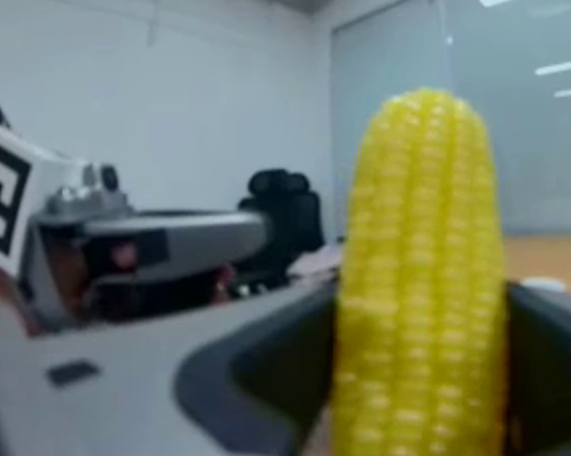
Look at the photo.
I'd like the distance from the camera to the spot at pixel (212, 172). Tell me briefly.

Measured from the camera, the spot at pixel (212, 172) is 2.15 meters away.

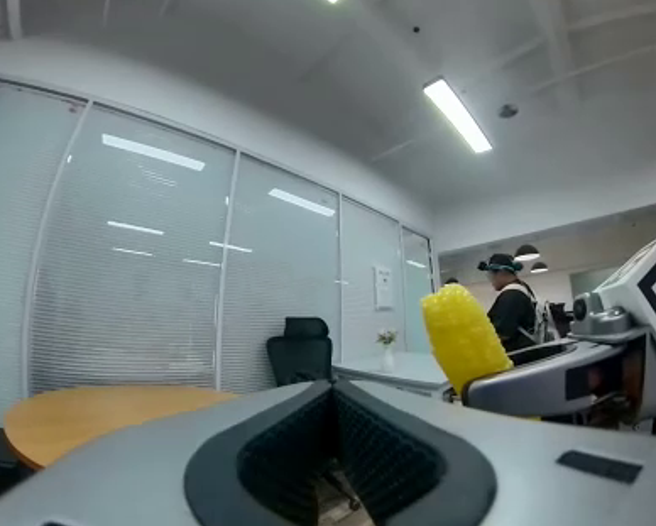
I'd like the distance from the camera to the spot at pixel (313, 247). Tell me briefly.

Measured from the camera, the spot at pixel (313, 247) is 2.11 meters away.

